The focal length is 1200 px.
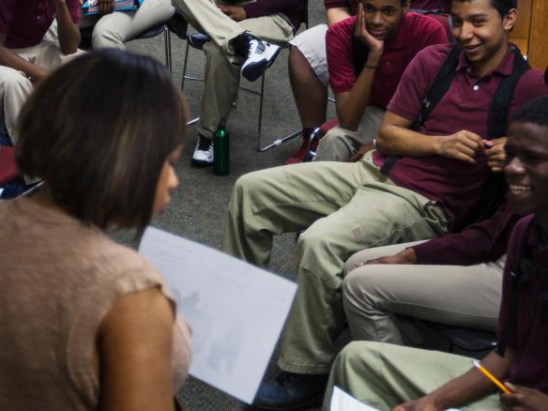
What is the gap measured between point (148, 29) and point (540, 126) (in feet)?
9.68

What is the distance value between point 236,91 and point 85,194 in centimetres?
346

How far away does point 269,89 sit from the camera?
219 inches

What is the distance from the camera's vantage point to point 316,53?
14.4ft

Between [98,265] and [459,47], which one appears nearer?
[98,265]

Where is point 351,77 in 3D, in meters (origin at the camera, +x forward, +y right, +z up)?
(3.80, 0.24, 0.40)

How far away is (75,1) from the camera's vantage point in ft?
14.8

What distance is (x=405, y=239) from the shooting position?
3171 millimetres

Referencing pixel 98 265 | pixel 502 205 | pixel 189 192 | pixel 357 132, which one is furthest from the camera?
pixel 189 192

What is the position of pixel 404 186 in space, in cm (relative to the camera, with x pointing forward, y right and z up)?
(325, 35, 5)

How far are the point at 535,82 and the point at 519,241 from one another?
873 mm

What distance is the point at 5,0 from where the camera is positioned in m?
4.28

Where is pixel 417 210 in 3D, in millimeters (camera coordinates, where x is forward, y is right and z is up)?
(3197, 372, -14)

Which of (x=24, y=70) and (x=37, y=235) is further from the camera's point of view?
(x=24, y=70)

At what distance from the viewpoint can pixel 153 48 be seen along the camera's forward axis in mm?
6220

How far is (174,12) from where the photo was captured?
197 inches

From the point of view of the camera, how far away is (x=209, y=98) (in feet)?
15.3

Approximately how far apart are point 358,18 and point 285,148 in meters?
1.26

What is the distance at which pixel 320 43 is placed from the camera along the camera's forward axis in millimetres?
4410

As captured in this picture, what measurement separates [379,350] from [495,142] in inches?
31.0

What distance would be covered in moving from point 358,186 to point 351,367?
94cm

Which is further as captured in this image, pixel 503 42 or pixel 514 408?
pixel 503 42

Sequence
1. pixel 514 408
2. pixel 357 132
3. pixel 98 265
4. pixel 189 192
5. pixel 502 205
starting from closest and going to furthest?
pixel 98 265 → pixel 514 408 → pixel 502 205 → pixel 357 132 → pixel 189 192
